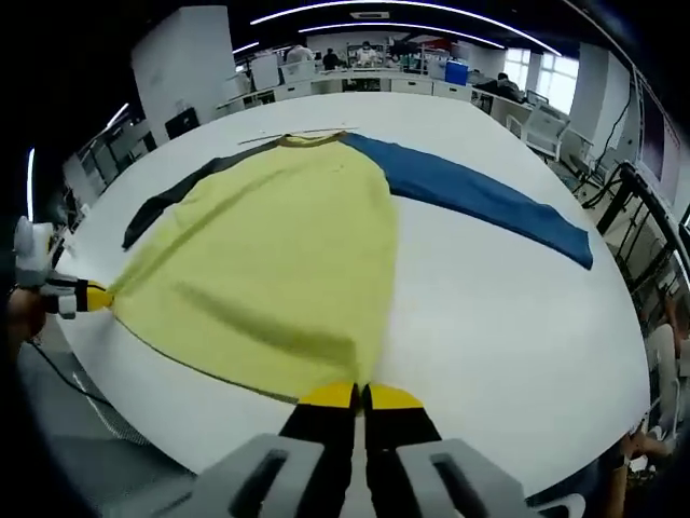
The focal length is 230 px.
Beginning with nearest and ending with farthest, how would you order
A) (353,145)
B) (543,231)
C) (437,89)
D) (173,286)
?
(173,286) → (543,231) → (353,145) → (437,89)

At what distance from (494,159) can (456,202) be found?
0.701 feet

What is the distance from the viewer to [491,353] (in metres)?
0.139

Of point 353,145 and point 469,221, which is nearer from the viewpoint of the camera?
point 469,221

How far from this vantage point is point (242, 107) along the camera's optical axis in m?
1.955

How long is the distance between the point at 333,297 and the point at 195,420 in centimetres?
14.9

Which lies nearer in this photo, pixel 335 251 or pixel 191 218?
pixel 335 251

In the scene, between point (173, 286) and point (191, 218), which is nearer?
point (173, 286)

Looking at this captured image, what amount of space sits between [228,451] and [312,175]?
0.317 metres

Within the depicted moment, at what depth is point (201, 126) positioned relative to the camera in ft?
2.627

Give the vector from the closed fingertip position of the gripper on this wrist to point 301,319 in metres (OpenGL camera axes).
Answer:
(-0.046, 0.028, -0.016)

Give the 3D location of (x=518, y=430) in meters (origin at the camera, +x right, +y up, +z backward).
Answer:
(0.114, -0.107, -0.102)

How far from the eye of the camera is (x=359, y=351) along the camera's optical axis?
0.132 meters

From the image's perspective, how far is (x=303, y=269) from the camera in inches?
6.95

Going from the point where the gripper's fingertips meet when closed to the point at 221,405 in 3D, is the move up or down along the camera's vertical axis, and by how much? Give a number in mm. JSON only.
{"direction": "down", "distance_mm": 38}

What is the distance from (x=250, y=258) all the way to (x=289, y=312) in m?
0.075

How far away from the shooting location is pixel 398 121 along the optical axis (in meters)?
0.441

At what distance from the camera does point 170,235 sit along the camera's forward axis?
9.02 inches

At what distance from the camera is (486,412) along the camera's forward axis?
11.5 centimetres

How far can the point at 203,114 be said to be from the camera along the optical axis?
5.464 feet

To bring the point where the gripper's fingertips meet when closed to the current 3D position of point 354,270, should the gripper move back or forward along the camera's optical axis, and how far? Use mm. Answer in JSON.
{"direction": "forward", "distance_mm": 47}

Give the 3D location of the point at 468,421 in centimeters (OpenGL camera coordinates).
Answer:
(7.4, -9.4, -11.4)

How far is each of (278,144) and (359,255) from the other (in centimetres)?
33.7

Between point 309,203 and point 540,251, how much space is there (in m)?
0.269

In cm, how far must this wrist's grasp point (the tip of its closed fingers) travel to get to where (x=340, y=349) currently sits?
2.4

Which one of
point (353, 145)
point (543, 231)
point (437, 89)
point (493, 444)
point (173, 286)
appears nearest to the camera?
point (493, 444)

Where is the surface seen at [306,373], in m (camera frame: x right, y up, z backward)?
(-0.030, -0.059, -0.128)
